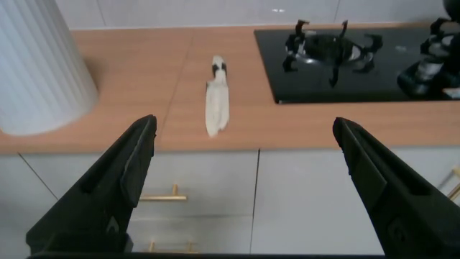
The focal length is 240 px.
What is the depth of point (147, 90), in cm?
45.6
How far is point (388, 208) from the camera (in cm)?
8.4
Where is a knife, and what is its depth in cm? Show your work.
Location: (217, 107)
Edge pixels: (205, 96), (228, 96)
Span in pixels = 228 - 205 = 23 px
True span: about 4.1 cm
Depth = focal length * true span / span in pixels = 240 * 4.1 / 23 = 42.8 cm
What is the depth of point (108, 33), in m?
0.703
